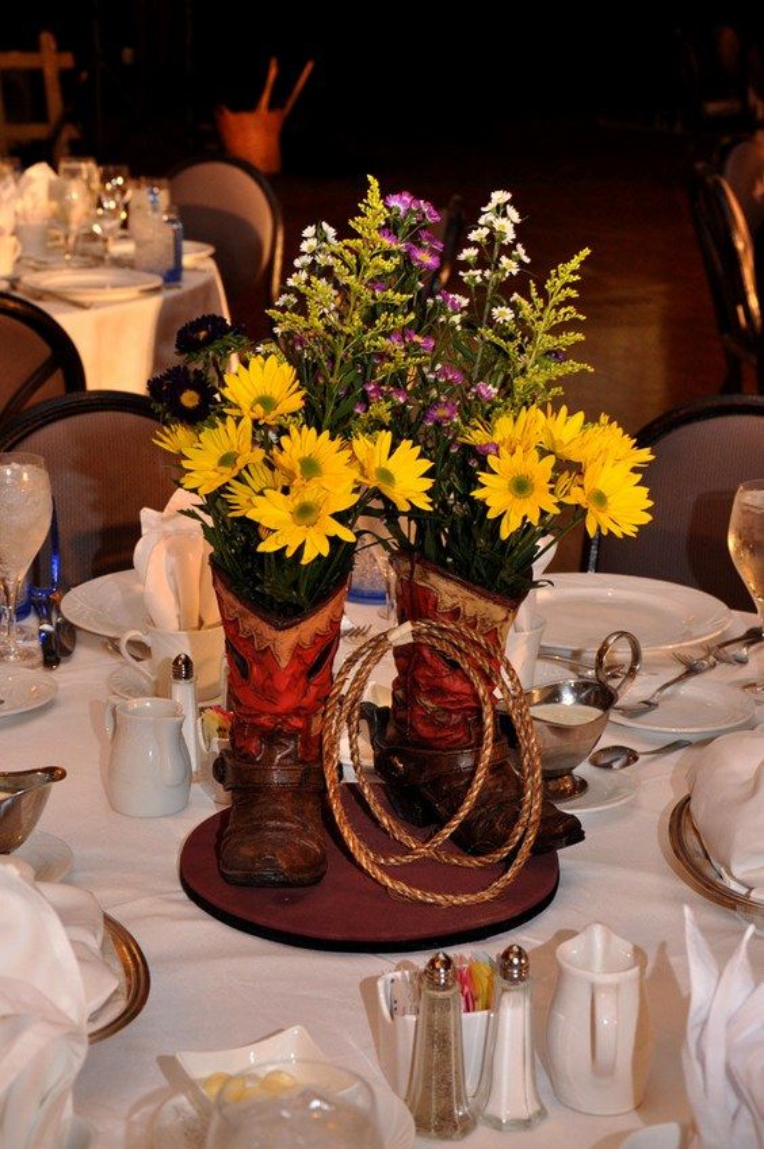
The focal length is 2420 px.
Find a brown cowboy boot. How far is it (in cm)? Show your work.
Position in the image: (275, 739)
Edges: (270, 883), (278, 620)
Size in pixels = sqrt((278 - 270)^2 + (883 - 620)^2) = 263 px
True size: about 18.4 cm
Distance from the camera = focal length * true size / size in pixels = 2420 * 18.4 / 263 = 169.3 cm
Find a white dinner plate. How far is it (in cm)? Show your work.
Position in the image: (626, 612)
Edges: (537, 608), (730, 616)
Size in pixels = sqrt((730 - 537)^2 + (616 - 608)^2) = 193 px
True size: about 18.2 cm
Distance from the camera = focal length * true size / size in pixels = 2420 * 18.2 / 193 = 228.2 cm
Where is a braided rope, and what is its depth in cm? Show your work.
Position in the image: (430, 849)
Edges: (413, 624), (454, 903)
Size in pixels = sqrt((454 - 413)^2 + (903 - 624)^2) = 282 px
True size: about 19.3 cm
Distance from the camera = focal length * true size / size in pixels = 2420 * 19.3 / 282 = 165.6 cm
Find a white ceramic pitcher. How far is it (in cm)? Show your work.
Position in the image: (599, 1025)
Edges: (596, 923), (600, 1113)
Size in pixels = sqrt((600 - 596)^2 + (1113 - 923)^2) = 190 px
True size: about 11.5 cm
Distance from the camera = focal length * true size / size in pixels = 2420 * 11.5 / 190 = 146.5 cm
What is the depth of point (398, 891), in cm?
164.6
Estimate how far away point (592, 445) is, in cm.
165.1
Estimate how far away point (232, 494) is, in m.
1.628
